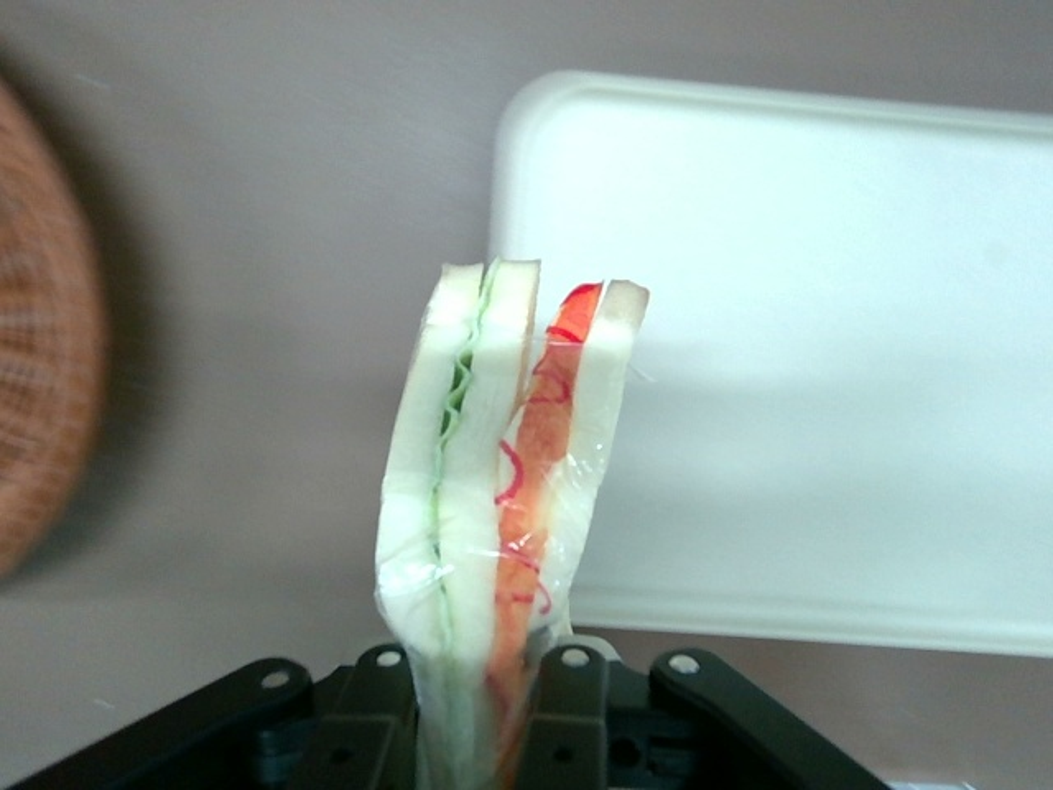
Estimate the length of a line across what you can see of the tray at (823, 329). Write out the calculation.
Real size ≈ 27.5 cm
Edge pixels: (757, 636), (794, 95)
Size in the image = √((794 - 757)² + (636 - 95)²) = 542 px
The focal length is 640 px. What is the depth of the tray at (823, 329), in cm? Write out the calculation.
Depth = focal length · real size / size in the image = 640 · 27.5 / 542 = 32.5 cm
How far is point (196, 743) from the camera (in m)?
0.094
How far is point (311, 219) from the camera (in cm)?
30.1
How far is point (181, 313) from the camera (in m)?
0.307
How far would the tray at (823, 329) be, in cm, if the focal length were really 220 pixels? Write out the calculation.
Depth = focal length · real size / size in the image = 220 · 27.5 / 542 = 11.2 cm
